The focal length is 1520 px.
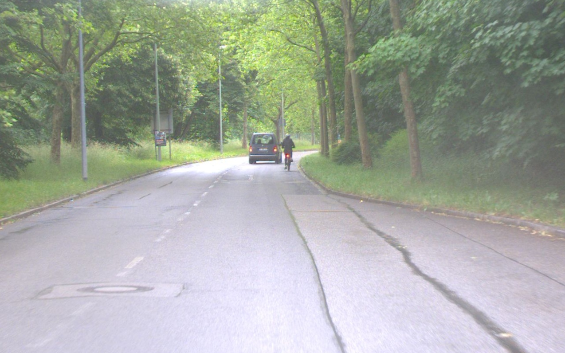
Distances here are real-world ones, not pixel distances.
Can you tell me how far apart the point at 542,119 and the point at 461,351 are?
15.7 metres

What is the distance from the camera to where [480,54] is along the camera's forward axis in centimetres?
2710

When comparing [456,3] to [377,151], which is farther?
[377,151]

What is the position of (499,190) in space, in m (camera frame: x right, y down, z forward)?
(4.64, 0.29, 32.44)

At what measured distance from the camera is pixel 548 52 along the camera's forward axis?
2510 cm

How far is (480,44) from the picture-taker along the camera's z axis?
89.1 ft

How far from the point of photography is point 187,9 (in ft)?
208

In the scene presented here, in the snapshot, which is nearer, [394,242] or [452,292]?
[452,292]

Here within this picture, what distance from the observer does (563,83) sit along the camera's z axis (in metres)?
25.0

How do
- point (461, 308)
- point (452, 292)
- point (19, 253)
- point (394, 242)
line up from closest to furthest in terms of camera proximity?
point (461, 308) < point (452, 292) < point (19, 253) < point (394, 242)

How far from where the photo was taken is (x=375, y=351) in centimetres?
1104

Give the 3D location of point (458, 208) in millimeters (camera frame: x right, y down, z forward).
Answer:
(3499, 638, 30234)

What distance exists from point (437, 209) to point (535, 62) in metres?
7.21

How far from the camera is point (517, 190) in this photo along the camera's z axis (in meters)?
30.8

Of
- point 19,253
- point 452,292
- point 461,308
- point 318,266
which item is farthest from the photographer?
point 19,253

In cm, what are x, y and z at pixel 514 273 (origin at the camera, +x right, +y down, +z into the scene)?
(264, 110, 1733)

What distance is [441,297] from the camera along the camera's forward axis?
49.8 feet

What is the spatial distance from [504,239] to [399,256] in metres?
3.30

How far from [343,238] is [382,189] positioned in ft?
45.2

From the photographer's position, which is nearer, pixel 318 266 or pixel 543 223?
pixel 318 266

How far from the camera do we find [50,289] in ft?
51.5

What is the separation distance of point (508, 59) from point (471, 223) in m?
3.13

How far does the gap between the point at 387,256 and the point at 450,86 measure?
1469 cm
